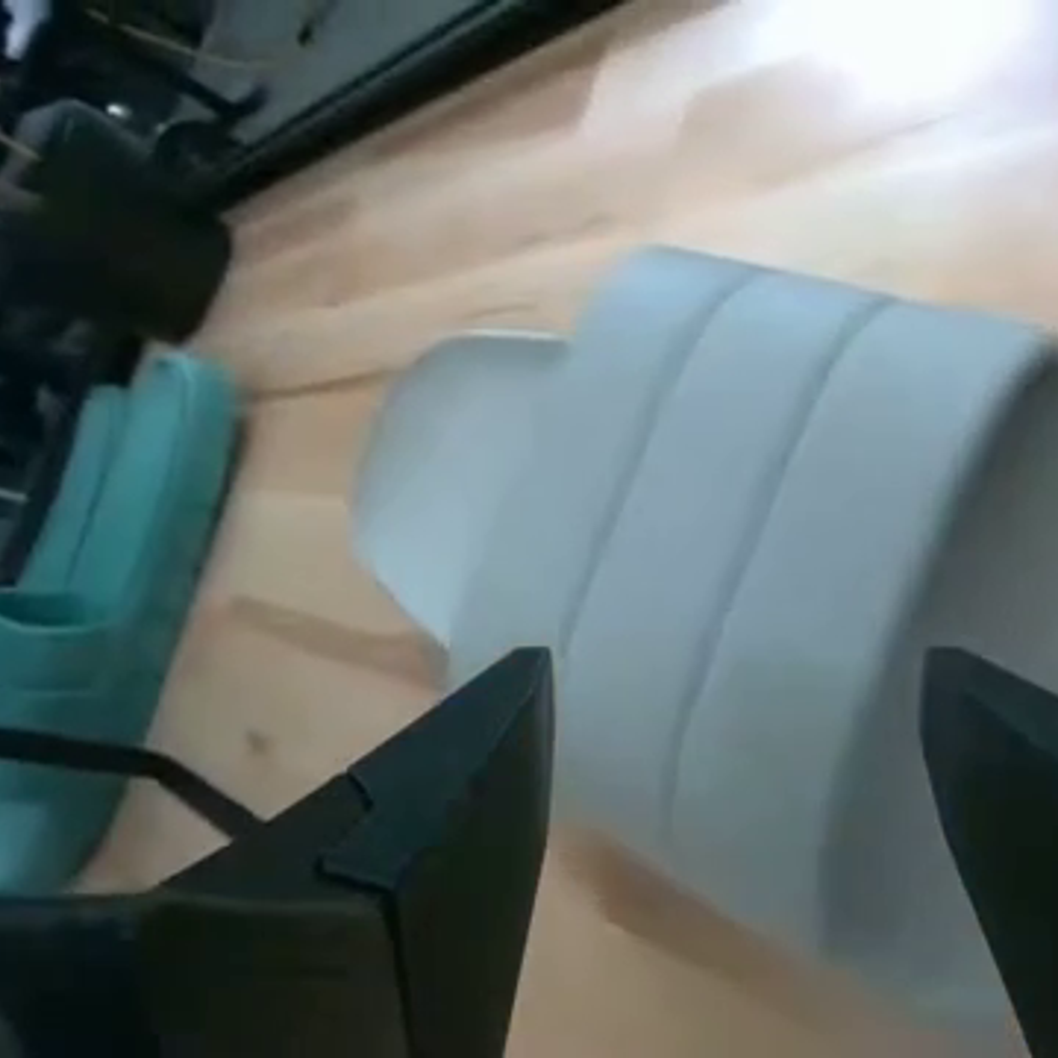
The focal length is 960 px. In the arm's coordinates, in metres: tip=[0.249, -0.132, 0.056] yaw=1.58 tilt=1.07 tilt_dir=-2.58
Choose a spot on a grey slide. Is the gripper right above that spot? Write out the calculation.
Grey slide: at (771, 486)
Where the gripper would land: (863, 722)
Offset right in the image: about -0.007 m
Offset up in the image: about 0.034 m
Image right, in the arm's axes = (cos(yaw), sin(yaw)) = (cos(1.58), sin(1.58)) = (-0.009, 1.000)
Image up, in the arm's axes = (-sin(yaw), cos(yaw)) = (-1.000, -0.009)
Move = offset right * image right + offset up * image up = -0.007 * (-0.009, 1.000) + 0.034 * (-1.000, -0.009) = (-0.034, -0.007) m
Goal = tip + move = (0.249, -0.132) + (-0.034, -0.007) = (0.215, -0.139) m
Distance to move = sqrt((-0.034)^2 + (-0.007)^2) = 0.035 m
Lined up (within 0.02 m)? 0.035 >= 0.02, so no
